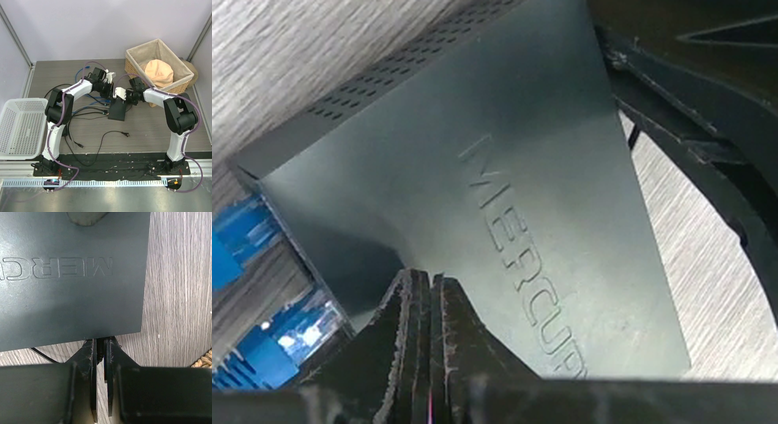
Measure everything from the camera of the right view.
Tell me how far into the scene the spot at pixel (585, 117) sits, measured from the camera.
roughly 17.6 centimetres
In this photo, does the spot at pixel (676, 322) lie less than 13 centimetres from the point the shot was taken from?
no
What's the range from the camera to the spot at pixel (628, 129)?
roughly 23.4 centimetres
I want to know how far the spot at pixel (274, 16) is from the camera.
roughly 14.1 centimetres
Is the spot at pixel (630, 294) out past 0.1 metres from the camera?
yes
